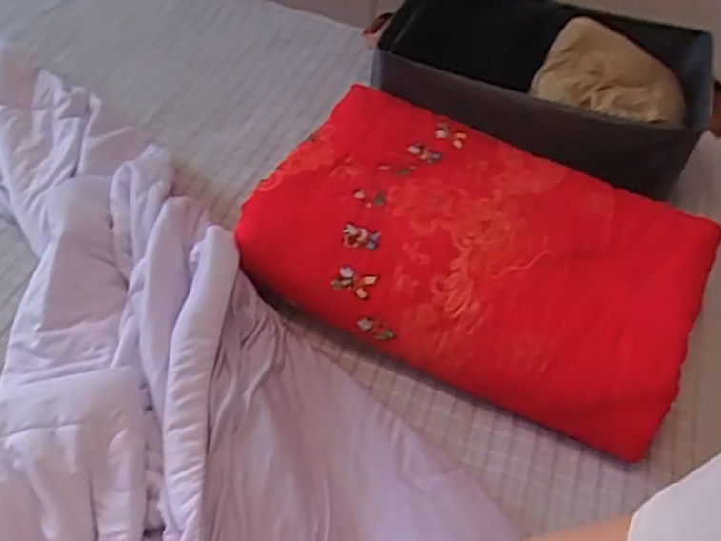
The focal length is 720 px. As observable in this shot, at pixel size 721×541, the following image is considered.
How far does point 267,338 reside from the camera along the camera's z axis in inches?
33.02

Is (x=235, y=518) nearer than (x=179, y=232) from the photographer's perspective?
Yes

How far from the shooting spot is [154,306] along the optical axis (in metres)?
0.83

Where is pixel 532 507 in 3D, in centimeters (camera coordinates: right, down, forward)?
(18.9, 26.0, 79.7)

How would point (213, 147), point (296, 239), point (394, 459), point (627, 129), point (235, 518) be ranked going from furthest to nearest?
1. point (213, 147)
2. point (627, 129)
3. point (296, 239)
4. point (394, 459)
5. point (235, 518)

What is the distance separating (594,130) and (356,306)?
0.44 metres

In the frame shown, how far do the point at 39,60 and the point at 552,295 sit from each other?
1.02 meters

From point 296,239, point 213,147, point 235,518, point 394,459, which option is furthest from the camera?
point 213,147

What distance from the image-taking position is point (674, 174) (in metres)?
1.04

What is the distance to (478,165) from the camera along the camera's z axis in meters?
1.00

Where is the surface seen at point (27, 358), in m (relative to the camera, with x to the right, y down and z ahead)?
(-0.393, 0.104, 0.828)

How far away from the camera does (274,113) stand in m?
1.21

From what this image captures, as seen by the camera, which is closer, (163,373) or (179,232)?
(163,373)

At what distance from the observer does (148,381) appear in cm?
79.9

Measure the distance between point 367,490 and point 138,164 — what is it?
52.1 cm

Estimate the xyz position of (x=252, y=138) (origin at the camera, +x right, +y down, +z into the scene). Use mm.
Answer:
(-181, -221, 1196)

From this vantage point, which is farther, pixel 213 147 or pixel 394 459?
pixel 213 147

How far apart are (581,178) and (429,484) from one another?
1.609ft

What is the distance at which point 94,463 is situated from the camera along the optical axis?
27.49 inches

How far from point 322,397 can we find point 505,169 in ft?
1.41

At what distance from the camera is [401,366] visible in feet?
2.96

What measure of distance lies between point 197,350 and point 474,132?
0.52 m

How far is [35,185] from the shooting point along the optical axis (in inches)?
38.40
